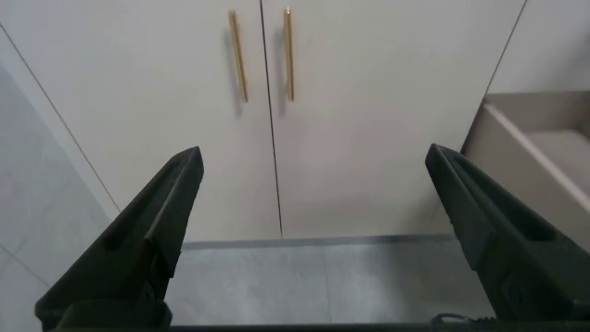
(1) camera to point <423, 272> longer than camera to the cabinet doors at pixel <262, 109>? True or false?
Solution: True.
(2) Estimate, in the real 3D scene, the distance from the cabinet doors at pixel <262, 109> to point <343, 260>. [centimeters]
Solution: 58.2 cm.
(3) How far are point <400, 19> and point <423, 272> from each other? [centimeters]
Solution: 73.3 cm.
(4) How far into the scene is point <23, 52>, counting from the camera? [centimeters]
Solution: 48.9 cm.
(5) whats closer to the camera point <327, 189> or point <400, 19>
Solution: Point <400, 19>.
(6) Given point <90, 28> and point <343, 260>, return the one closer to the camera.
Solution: Point <90, 28>.
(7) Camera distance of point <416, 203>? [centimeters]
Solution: 78.1 cm.
